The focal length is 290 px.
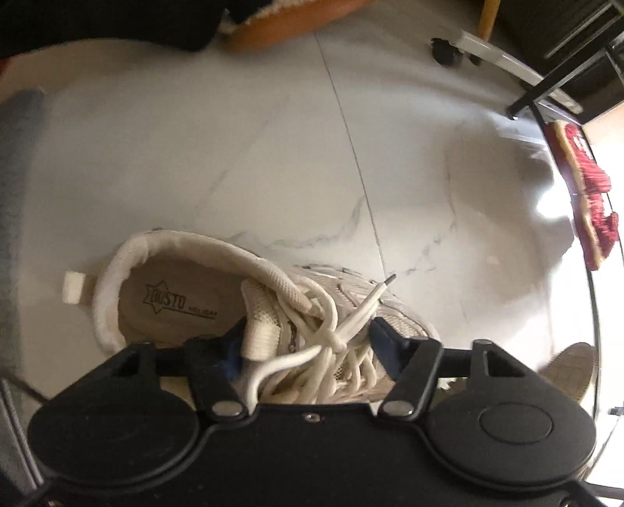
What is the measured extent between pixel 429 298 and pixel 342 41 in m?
0.43

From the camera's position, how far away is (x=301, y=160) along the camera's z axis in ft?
0.98

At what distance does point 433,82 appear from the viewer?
40.6 cm

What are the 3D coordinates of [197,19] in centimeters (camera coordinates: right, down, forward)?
(-13.2, -26.7, 23.0)

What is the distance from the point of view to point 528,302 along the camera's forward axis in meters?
0.30

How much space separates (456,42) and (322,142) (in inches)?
13.92

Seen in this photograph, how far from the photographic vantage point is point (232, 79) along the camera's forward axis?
0.32 m

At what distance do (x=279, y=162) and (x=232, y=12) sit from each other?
20.5 cm

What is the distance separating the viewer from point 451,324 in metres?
0.27

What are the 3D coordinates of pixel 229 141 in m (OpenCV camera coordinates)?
(-0.091, -0.123, 0.292)

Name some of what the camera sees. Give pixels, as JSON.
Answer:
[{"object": "white lace-up sneaker", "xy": [218, 289]}]

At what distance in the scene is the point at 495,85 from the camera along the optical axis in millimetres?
466

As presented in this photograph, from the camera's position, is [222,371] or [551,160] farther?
[551,160]

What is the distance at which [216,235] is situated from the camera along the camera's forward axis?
25.7cm

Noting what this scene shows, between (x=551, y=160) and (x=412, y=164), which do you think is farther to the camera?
(x=551, y=160)

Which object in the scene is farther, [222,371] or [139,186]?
[139,186]

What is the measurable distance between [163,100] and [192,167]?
113 mm

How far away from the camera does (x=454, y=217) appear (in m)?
0.31
